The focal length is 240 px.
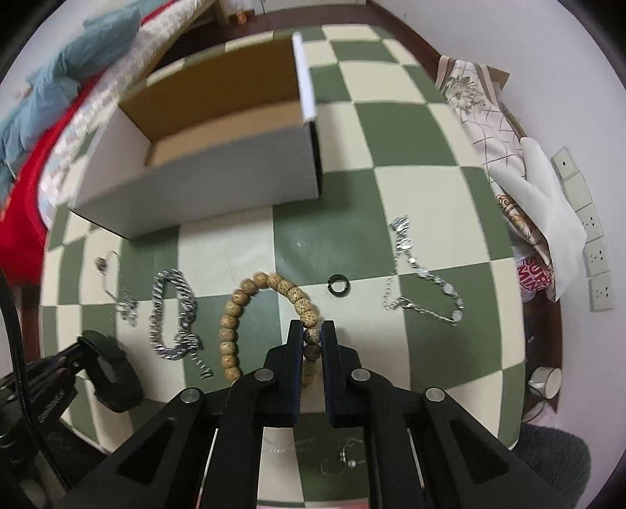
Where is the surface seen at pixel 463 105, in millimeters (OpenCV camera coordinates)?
(393, -413, 427)

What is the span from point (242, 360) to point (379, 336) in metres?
0.088

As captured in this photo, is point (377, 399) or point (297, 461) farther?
point (297, 461)

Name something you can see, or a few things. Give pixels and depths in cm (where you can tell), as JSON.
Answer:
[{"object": "open white cardboard box", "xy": [204, 148], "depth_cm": 9.8}, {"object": "small black ring", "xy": [338, 284]}, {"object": "wooden bead bracelet", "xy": [234, 309]}, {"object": "silver crystal bracelet", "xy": [423, 274]}, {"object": "thick silver chain bracelet", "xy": [172, 313]}]

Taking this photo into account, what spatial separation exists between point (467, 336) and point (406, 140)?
0.520 ft

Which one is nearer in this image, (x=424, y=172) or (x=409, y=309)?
(x=409, y=309)

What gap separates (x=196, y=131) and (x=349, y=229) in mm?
180

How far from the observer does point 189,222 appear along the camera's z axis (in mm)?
171

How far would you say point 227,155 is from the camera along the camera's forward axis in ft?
0.352

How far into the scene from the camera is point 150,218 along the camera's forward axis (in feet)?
0.498

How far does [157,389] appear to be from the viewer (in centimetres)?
14.4

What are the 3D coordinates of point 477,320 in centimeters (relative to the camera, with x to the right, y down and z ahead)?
(11.5, 3.7, 13.5)

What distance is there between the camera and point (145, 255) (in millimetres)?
169

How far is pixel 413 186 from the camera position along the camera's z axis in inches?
6.31

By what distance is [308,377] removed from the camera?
13.6 cm

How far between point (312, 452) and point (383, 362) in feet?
0.260

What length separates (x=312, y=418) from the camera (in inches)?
5.20

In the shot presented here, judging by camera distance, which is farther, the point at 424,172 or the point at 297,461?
the point at 424,172
